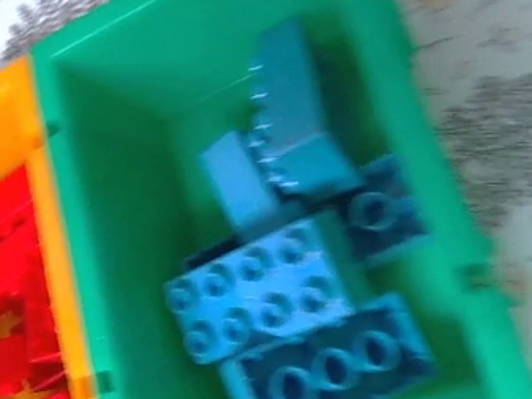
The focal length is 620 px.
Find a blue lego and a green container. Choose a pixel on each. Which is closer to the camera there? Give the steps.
Blue lego: at (295, 388), depth ≈ 19.6 cm
Green container: at (144, 79), depth ≈ 24.5 cm
Depths: 19.6 < 24.5
Closer: blue lego
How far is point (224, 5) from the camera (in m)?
0.21
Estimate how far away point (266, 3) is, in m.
0.21
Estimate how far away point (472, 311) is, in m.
0.15
